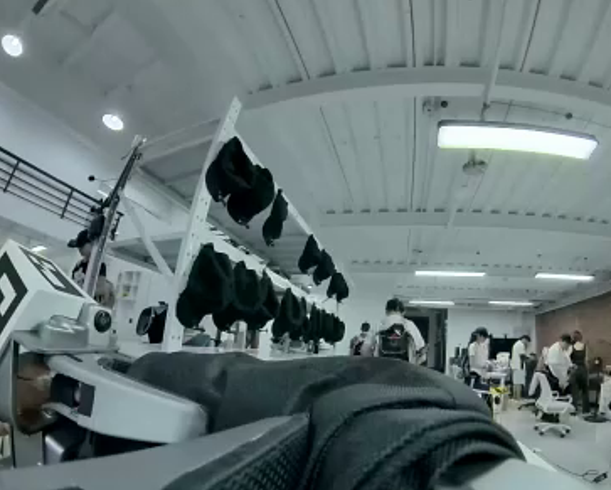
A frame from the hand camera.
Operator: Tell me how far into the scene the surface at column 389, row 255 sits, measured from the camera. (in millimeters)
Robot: 4071 mm
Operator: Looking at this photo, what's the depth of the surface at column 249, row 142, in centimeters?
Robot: 243.2 cm
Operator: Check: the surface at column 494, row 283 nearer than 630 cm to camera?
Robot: yep
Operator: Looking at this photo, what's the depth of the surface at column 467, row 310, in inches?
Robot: 167.4 in
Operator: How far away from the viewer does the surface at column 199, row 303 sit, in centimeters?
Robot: 68.1 cm
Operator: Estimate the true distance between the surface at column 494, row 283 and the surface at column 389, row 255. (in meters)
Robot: 2.008 m
